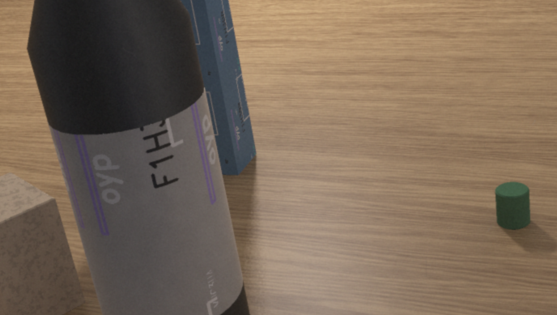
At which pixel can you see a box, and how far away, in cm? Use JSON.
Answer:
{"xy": [15, 253], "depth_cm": 50.3}

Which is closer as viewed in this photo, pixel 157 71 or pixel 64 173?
pixel 157 71

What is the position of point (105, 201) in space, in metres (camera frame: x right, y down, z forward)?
(-0.079, 0.020, 0.401)

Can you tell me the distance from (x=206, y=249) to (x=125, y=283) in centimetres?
4.2

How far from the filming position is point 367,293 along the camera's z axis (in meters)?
0.506

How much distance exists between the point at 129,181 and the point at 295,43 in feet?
1.892

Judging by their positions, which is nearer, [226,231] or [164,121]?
[164,121]

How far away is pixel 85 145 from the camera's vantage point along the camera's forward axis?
390 mm

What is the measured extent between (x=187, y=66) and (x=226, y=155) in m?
0.275

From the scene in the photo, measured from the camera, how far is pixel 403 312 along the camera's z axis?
484 mm

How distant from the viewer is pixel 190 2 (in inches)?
24.34

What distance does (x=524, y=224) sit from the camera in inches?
21.33

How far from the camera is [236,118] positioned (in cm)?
66.6

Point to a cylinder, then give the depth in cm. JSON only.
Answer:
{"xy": [512, 206], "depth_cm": 53.5}

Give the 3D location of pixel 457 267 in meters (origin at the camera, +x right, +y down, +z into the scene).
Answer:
(0.105, 0.065, 0.516)

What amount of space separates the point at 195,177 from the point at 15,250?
0.153 meters

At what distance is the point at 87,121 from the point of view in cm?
38.3

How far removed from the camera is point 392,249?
0.544 metres
